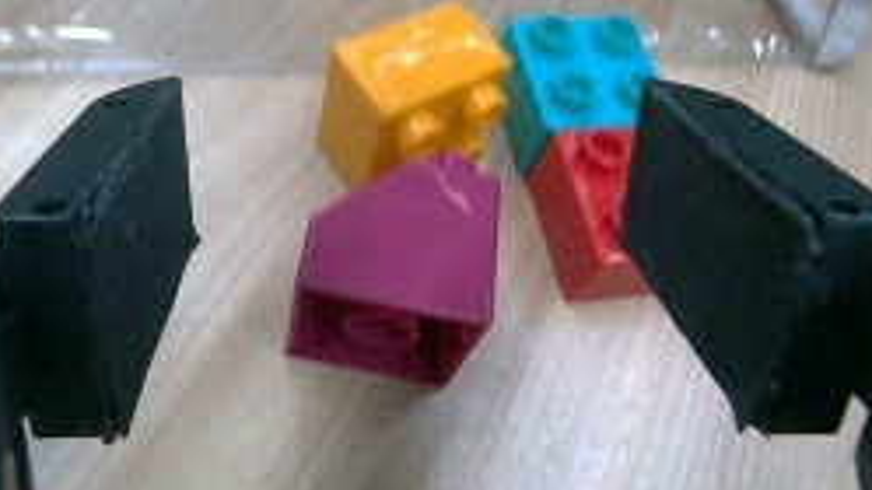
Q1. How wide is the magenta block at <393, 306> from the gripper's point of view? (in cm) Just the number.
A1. 3.1

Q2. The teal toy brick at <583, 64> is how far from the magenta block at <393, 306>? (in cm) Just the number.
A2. 8.2

